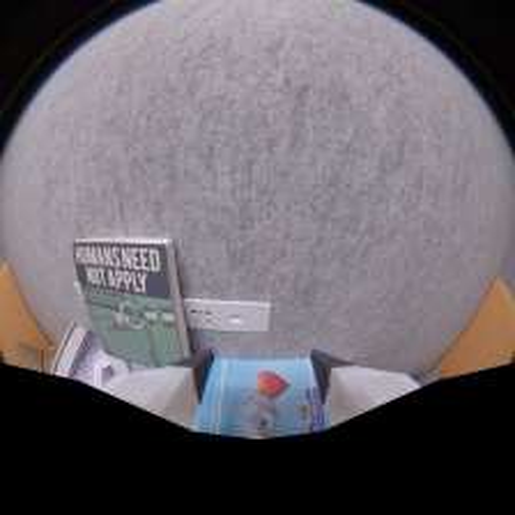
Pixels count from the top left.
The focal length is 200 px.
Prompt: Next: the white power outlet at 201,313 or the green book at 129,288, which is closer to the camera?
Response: green book

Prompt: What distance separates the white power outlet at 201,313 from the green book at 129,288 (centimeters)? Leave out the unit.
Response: 8.5

